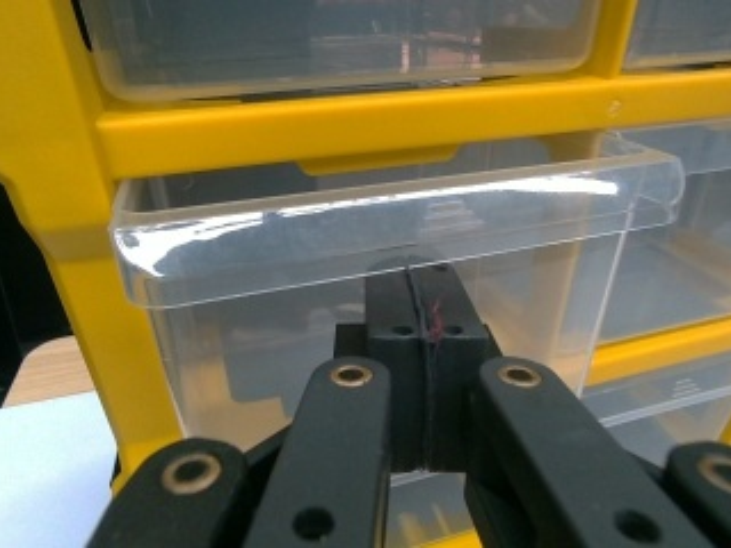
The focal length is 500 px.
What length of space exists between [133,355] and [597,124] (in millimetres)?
127

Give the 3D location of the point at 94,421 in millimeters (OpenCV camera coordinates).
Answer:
(-171, 93, 308)

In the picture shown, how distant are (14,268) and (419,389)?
138.5 centimetres

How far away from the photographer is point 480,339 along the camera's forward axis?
83 millimetres

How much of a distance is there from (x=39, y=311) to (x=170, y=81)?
1.40 m

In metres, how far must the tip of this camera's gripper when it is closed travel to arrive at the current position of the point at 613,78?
0.08

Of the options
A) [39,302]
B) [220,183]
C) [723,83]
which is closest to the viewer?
[220,183]

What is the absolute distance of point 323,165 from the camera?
111mm

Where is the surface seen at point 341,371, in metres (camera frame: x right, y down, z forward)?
(-0.004, 0.015, 0.075)

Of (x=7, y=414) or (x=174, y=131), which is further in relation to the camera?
(x=7, y=414)

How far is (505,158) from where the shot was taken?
0.433 ft

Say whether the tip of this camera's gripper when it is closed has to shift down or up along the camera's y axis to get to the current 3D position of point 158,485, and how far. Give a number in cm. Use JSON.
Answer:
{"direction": "down", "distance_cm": 1.6}

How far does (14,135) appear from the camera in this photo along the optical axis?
0.08 metres

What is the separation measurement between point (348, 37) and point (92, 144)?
5.5 cm

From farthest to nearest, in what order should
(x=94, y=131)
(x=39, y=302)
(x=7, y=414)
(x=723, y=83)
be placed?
(x=39, y=302), (x=7, y=414), (x=723, y=83), (x=94, y=131)

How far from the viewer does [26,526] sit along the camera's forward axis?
0.25 meters

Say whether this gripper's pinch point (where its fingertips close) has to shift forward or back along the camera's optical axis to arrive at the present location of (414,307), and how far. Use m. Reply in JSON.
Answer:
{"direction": "back", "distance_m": 0.019}

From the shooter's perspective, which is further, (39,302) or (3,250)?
(39,302)

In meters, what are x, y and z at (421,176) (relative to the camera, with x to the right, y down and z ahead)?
(0.014, -0.024, 0.124)

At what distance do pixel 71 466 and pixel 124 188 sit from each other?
0.832 ft

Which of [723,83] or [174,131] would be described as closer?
[174,131]

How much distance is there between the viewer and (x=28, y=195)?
0.289 ft

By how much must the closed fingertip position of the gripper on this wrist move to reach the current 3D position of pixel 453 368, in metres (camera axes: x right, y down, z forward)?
(0.007, 0.008, -0.030)

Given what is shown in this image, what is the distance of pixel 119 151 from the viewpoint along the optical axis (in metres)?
0.09

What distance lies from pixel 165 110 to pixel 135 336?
0.167ft

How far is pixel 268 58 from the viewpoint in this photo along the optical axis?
0.10 metres

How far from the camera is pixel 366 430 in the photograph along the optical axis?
6.2cm
